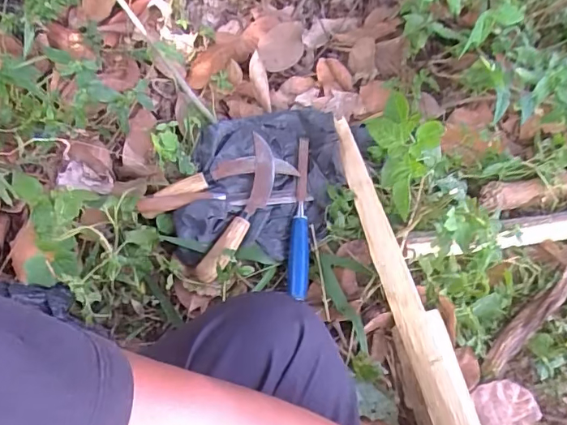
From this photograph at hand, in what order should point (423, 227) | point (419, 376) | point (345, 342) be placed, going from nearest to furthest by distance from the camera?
point (419, 376) → point (345, 342) → point (423, 227)

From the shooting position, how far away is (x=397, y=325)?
0.530 m

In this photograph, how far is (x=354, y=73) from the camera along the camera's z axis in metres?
0.747

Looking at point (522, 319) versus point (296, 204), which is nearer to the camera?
point (522, 319)

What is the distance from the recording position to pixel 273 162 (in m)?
0.631

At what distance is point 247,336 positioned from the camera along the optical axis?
35.3cm

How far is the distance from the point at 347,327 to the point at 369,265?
0.093m

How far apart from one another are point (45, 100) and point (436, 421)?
55.9 centimetres

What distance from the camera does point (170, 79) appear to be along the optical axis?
2.319ft

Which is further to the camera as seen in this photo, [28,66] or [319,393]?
[28,66]

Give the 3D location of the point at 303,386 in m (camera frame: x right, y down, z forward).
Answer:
(0.014, 0.124, 0.347)

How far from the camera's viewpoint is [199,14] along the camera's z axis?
0.815 meters

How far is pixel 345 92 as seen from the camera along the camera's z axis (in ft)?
2.332

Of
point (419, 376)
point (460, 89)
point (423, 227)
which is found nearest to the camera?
point (419, 376)

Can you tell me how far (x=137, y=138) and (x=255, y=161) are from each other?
16.7 centimetres

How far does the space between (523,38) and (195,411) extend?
1.950 feet

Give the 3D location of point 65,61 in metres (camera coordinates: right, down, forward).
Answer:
(-0.252, -0.175, 0.579)

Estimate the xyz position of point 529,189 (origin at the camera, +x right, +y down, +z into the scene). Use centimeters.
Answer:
(31.8, -3.0, 62.5)

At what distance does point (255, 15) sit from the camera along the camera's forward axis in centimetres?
79.2

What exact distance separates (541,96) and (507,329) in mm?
261

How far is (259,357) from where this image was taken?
1.132ft

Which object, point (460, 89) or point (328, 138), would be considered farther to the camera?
point (460, 89)

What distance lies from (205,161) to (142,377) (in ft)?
1.353
